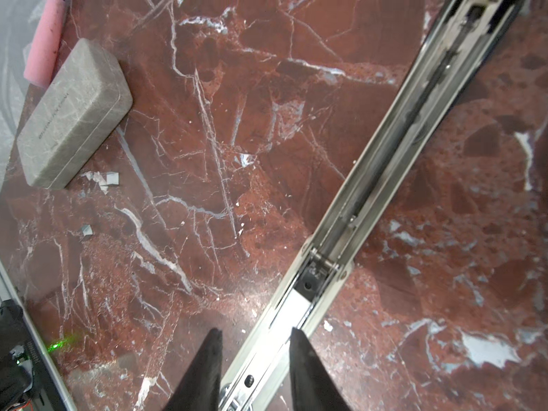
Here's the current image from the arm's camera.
Q: To grasp the grey case, what opening width is needed?
A. 0.078 m B. 0.161 m
A: A.
Q: What is the true length of the grey case, not its size in pixels?
A. 0.163 m B. 0.078 m
A: A.
